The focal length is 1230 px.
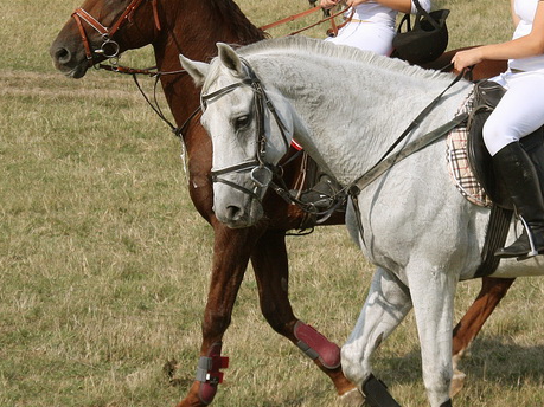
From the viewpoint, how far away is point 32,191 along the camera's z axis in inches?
407

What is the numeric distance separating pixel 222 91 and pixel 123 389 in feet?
7.85

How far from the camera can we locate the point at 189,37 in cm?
681

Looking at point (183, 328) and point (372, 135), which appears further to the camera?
point (183, 328)

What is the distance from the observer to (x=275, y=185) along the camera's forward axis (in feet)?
18.2

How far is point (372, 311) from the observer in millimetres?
5828

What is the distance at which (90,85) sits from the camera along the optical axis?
47.1 feet

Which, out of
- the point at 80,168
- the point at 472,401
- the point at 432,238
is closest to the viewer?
the point at 432,238

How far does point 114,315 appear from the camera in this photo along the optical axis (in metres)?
7.97

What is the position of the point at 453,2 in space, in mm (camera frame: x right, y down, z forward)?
(2750, -3046, 18445)

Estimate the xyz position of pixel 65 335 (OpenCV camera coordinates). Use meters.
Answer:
(-1.25, 0.80, 7.59)

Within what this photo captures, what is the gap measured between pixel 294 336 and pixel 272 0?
41.1ft

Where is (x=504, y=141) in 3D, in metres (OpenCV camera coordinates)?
(1.03, -0.28, 5.41)

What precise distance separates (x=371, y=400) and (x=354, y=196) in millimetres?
1013

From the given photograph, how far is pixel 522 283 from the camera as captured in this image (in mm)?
8693

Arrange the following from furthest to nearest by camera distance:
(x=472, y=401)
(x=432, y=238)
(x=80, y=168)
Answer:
(x=80, y=168) → (x=472, y=401) → (x=432, y=238)

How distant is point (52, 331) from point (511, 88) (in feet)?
11.3

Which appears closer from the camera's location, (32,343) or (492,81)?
(492,81)

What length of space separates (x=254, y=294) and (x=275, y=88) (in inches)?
135

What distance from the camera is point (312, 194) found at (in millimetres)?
5763

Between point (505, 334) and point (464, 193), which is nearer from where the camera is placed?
point (464, 193)

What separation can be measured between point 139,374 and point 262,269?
99cm

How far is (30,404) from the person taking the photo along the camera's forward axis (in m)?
6.68
